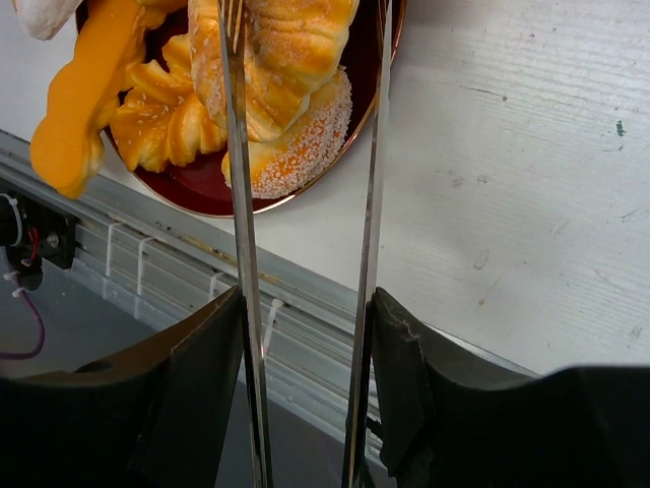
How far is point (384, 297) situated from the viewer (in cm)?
13.0

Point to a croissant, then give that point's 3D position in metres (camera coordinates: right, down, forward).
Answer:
[294, 51], at (-0.014, -0.086, 0.172)

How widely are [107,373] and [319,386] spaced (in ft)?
0.971

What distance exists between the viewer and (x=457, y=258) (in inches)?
10.49

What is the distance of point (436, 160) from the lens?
0.260 metres

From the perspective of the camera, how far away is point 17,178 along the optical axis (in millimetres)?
501

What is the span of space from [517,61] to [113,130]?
1.014 ft

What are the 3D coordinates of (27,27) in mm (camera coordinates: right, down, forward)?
(-235, -175, 311)

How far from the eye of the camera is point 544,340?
0.825ft

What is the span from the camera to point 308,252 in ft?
1.049

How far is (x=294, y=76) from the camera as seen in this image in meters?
0.179

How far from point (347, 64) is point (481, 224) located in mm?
135

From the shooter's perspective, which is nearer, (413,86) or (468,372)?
(468,372)

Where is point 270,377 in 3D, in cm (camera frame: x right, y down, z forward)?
(-5.1, 11.8, 36.8)

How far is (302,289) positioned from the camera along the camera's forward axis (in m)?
0.338

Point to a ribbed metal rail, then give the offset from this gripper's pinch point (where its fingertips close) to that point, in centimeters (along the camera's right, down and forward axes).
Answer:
[152,255], offset (-17.4, -1.1, 26.4)

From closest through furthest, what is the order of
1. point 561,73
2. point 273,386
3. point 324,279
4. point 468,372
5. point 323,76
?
point 468,372 → point 323,76 → point 561,73 → point 324,279 → point 273,386

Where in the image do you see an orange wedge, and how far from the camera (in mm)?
(82, 103), 328 mm

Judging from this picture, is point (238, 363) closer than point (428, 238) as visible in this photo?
Yes
